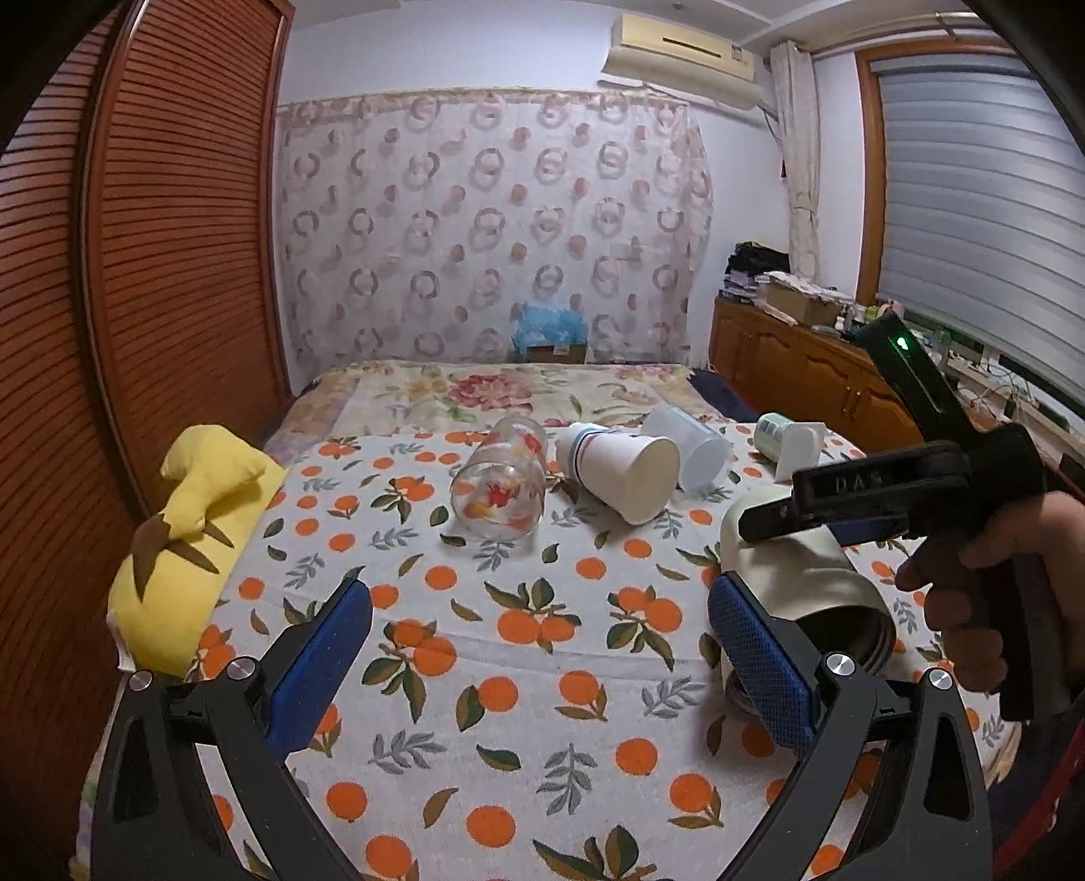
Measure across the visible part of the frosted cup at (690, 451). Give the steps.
Actual size ~ 8.7 cm
Edges: (652, 412), (717, 478)
Apparent size = sqrt((717 - 652)**2 + (478 - 412)**2) = 93 px
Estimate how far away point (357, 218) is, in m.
1.698
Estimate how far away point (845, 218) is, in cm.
144.6
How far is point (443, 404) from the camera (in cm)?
119.7
